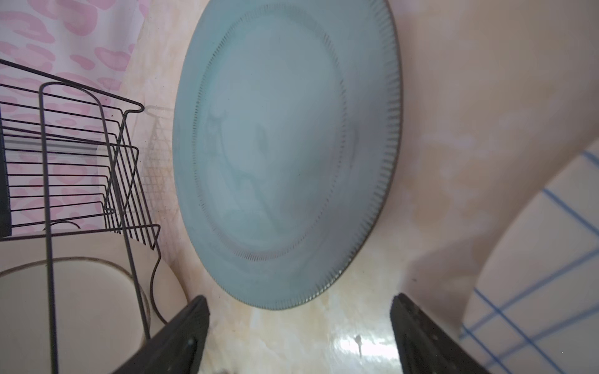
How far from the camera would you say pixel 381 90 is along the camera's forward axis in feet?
0.292

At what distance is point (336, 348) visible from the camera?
0.129 metres

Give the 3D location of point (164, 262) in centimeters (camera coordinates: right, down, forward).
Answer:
(-16.4, 8.6, 25.9)

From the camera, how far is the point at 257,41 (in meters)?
0.150

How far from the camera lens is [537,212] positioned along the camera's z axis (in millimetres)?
69

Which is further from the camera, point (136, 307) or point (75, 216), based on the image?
point (75, 216)

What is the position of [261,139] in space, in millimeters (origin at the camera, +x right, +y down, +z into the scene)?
(-27, -33, 154)

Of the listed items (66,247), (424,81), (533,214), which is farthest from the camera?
(66,247)

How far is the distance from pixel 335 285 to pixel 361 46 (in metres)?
0.121

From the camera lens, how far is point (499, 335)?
0.249 ft

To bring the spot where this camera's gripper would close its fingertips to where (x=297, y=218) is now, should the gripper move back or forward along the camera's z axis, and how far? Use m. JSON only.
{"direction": "forward", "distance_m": 0.040}

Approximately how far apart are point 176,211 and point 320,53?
25.2 centimetres

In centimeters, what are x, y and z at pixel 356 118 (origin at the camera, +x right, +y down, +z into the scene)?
(2.8, -3.2, 10.1)

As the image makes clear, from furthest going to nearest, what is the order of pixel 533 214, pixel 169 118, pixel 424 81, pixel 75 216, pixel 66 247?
pixel 75 216 → pixel 169 118 → pixel 66 247 → pixel 424 81 → pixel 533 214

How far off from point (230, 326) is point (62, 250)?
6.77 inches

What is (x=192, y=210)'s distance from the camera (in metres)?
0.205

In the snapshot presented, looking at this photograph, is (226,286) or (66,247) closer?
(226,286)

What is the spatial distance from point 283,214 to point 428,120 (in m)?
0.096

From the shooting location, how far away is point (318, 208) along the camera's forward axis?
12.1 cm

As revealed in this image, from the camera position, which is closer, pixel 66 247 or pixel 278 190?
pixel 278 190

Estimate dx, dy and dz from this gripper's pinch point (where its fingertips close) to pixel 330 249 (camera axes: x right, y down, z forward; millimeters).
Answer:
(18, -21, 14)

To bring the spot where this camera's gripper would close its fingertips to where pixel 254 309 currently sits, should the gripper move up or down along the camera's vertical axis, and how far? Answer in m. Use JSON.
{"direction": "down", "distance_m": 0.046}

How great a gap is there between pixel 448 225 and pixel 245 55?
6.61 inches

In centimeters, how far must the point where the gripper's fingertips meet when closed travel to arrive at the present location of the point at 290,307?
3.1

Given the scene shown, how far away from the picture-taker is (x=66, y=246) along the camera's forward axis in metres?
0.200

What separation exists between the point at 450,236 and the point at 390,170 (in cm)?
3.9

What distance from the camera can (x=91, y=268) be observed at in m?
0.200
